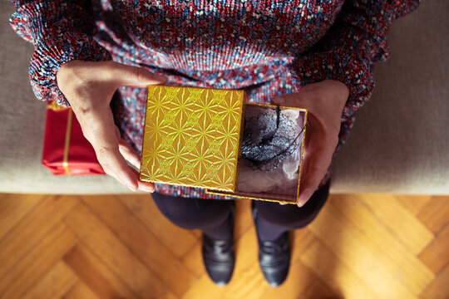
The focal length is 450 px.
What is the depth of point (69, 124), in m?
0.689
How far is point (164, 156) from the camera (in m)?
0.491
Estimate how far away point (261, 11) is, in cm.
53.2
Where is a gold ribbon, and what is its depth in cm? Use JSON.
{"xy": [67, 142], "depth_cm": 68.7}
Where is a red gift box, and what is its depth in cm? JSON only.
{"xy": [67, 144], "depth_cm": 68.6}
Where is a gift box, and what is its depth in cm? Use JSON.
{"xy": [209, 140], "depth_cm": 48.9}
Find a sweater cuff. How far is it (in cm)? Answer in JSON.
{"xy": [338, 72], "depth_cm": 57.5}
